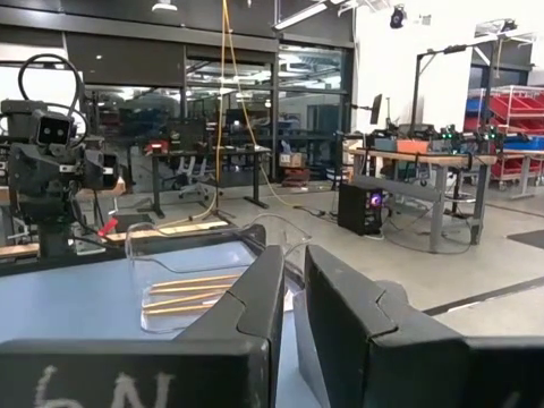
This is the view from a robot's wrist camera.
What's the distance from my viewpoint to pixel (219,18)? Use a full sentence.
Pixel (219,18) is at a depth of 4.722 m.
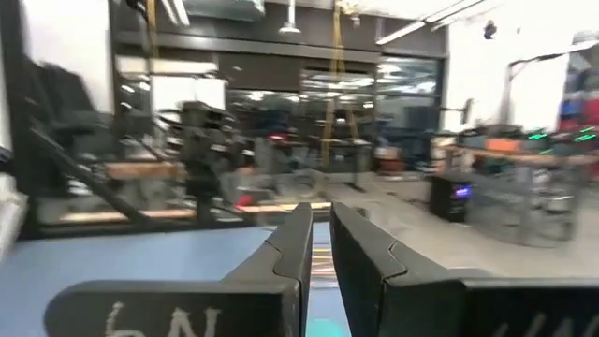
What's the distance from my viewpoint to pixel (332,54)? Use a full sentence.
Pixel (332,54) is at a depth of 5.033 m.
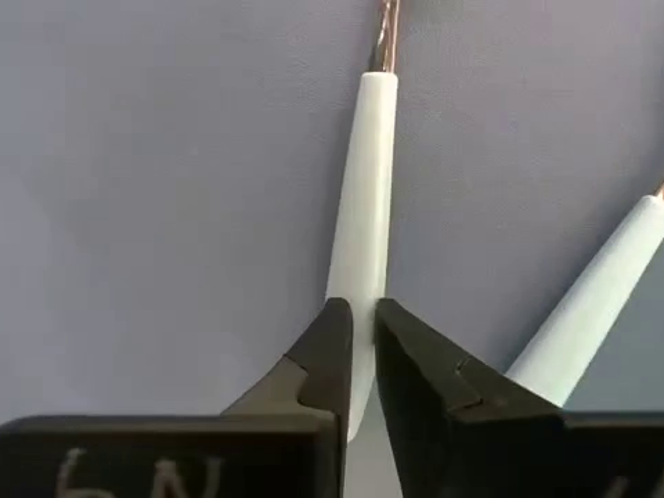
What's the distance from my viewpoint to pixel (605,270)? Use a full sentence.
Pixel (605,270) is at a depth of 0.104 m.
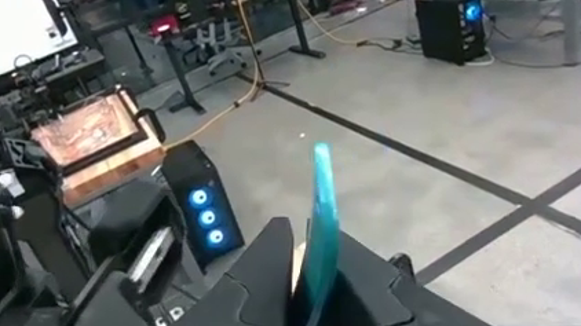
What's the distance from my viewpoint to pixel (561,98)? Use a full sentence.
Pixel (561,98) is at a depth of 2.608 m.
